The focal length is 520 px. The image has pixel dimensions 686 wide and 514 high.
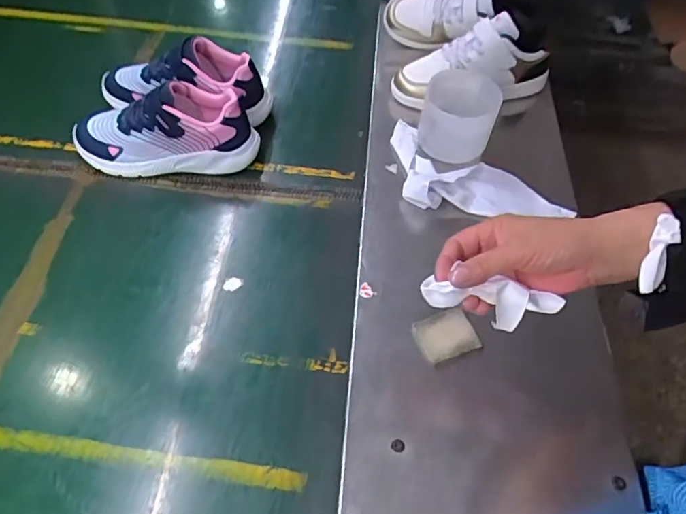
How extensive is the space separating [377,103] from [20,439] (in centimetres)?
58.8

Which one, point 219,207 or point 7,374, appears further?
point 219,207

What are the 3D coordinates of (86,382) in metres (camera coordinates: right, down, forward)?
(-0.267, 0.130, 0.536)

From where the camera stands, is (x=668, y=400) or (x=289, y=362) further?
(x=668, y=400)

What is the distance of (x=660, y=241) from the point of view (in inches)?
14.37

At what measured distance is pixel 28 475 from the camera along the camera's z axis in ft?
1.574

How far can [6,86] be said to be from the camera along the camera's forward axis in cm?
82.7

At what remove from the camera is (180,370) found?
54.6 centimetres

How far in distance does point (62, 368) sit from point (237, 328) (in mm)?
186

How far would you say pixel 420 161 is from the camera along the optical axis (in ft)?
2.273

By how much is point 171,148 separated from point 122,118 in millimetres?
72

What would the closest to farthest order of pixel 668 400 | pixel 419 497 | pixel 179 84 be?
pixel 419 497
pixel 179 84
pixel 668 400

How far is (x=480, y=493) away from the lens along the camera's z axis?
47.5 centimetres

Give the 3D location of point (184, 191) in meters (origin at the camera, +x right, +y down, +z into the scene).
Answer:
(-0.208, -0.086, 0.679)

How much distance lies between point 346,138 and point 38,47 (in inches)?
20.98

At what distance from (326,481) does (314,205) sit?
0.334 m

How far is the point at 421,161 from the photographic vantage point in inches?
27.31

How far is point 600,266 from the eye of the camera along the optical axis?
382 mm

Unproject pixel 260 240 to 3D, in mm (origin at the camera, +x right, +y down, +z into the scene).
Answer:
(-98, -20, 624)

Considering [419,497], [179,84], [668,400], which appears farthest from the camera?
[668,400]

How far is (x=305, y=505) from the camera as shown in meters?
0.482

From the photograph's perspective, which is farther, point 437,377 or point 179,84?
point 179,84

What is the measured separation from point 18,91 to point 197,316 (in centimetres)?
55.0
